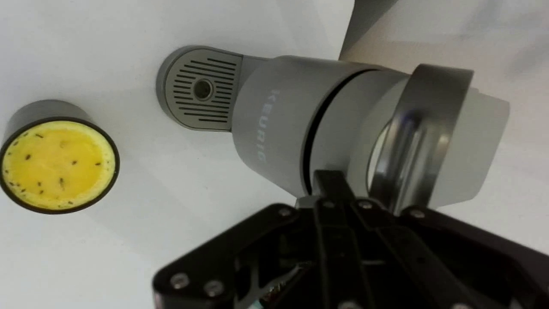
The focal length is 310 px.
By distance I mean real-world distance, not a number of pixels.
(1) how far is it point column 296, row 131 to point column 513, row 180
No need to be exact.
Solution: 56 centimetres
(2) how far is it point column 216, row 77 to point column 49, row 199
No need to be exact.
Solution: 23 centimetres
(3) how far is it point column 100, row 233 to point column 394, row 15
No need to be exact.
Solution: 73 centimetres
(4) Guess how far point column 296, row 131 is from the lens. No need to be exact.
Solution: 21 centimetres
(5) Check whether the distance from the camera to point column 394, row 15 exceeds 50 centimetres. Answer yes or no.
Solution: yes
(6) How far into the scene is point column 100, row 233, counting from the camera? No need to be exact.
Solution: 42 centimetres
